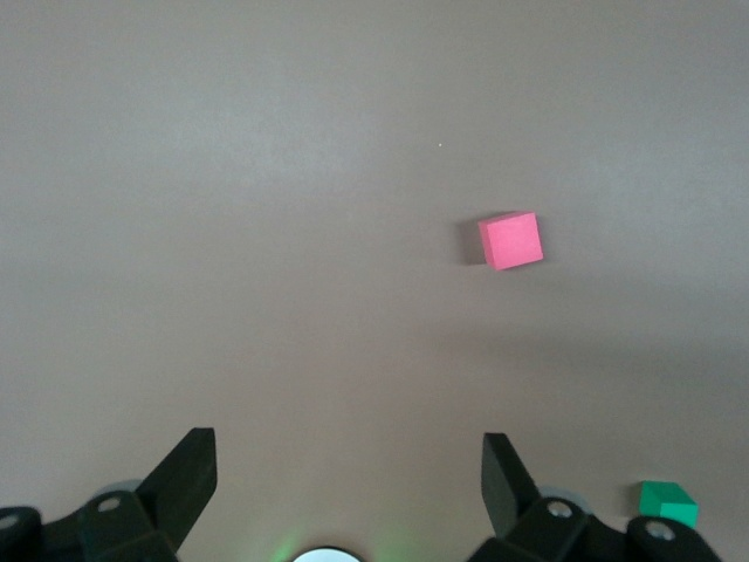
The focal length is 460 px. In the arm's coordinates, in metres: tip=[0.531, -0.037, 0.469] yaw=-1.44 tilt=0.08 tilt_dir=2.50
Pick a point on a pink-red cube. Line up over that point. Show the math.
Pink-red cube: pixel (510, 239)
Spot straight below the gripper: (390, 280)
Offset right in the picture ~ 0.150 m
Offset up in the picture ~ 0.058 m
Picture right, in the arm's axes = (cos(yaw), sin(yaw)) = (cos(-1.44), sin(-1.44)) = (0.130, -0.991)
Picture up, in the arm's axes = (-sin(yaw), cos(yaw)) = (0.991, 0.130)
Move = offset right * picture right + offset up * picture up = 0.150 * (0.130, -0.991) + 0.058 * (0.991, 0.130) = (0.077, -0.141) m
New position = tip + move = (0.531, -0.037) + (0.077, -0.141) = (0.608, -0.178) m
Length of the move = sqrt(0.077**2 + (-0.141)**2) = 0.161 m
Lined up to begin with (within 0.02 m)? 0.161 >= 0.02, so no
